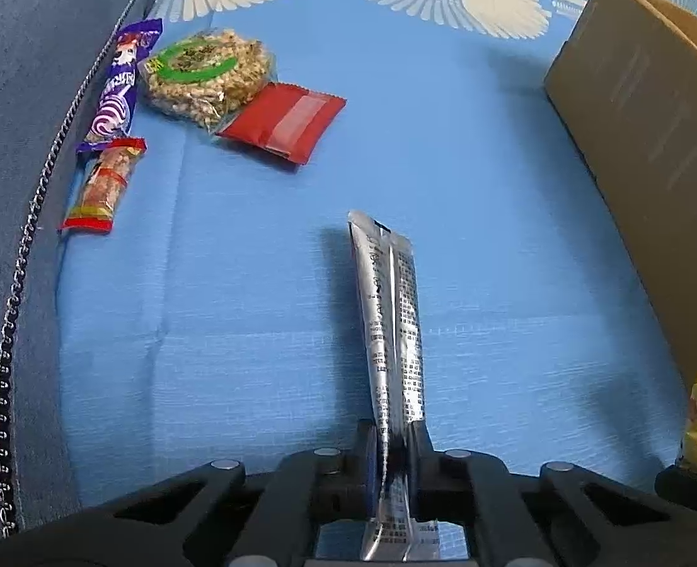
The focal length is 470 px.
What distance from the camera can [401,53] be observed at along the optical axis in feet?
1.21

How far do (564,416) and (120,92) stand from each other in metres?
0.32

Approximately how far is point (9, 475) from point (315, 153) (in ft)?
0.75

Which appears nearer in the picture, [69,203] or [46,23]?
[46,23]

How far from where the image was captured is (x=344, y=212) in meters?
0.25

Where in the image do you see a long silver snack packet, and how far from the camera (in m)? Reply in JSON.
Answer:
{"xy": [391, 313], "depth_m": 0.175}

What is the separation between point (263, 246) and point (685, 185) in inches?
9.52

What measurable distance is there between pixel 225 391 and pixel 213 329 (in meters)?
0.03

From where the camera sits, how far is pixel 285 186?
0.25m

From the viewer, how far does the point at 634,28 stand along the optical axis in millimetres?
251

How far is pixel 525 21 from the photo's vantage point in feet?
1.56

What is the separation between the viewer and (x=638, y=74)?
0.830 feet

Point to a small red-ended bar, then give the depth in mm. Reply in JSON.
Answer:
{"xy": [103, 184], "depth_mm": 227}

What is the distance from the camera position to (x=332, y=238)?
0.777ft

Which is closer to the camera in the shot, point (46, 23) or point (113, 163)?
point (46, 23)

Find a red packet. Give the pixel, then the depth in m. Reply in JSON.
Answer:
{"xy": [284, 121], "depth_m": 0.266}

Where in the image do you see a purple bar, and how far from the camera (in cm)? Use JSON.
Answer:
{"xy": [118, 79], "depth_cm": 25.8}

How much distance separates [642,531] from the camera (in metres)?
0.06

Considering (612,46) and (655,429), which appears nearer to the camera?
(655,429)

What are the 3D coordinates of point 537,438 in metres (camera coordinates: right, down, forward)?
(0.083, 0.068, 0.187)

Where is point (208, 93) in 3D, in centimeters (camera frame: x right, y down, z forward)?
(-8.6, -11.6, 26.0)
